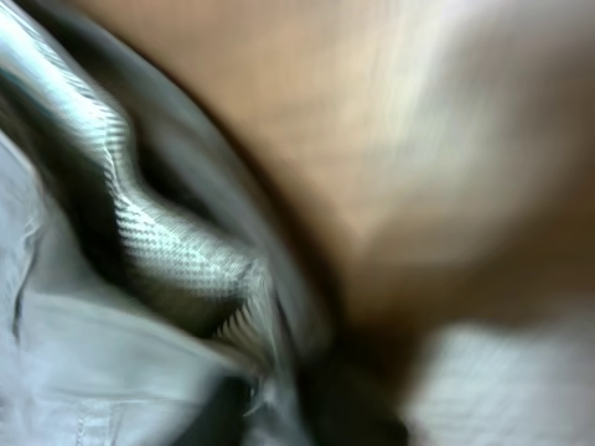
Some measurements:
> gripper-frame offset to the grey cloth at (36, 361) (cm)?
Left 10.4 cm, then down 5.4 cm, then forward 5.8 cm.
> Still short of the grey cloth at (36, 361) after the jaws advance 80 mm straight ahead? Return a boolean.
False
